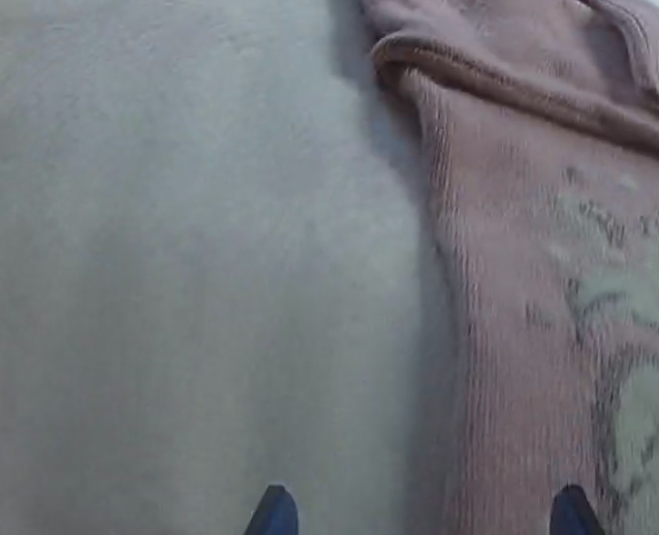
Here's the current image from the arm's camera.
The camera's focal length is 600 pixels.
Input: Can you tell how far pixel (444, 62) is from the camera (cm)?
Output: 25.0
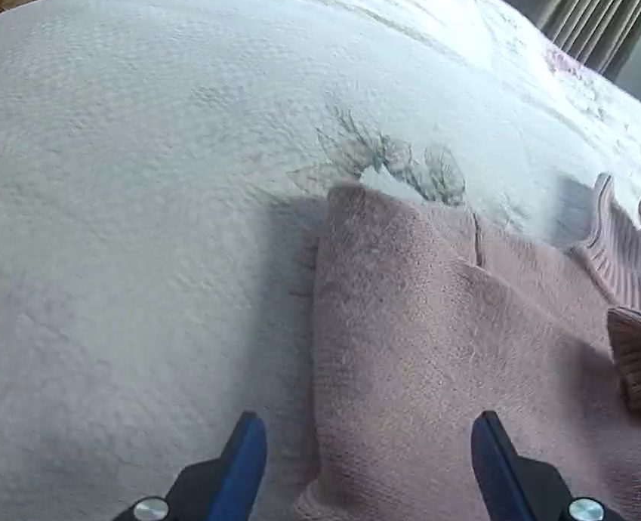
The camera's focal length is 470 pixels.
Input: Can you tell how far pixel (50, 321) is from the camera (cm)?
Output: 14.9
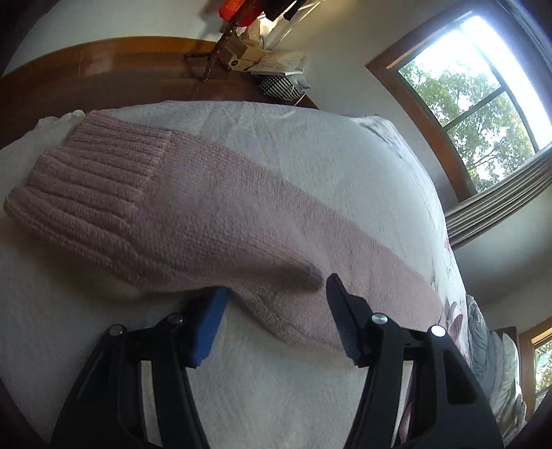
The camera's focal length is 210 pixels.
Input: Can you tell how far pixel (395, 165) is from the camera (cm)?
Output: 39.9
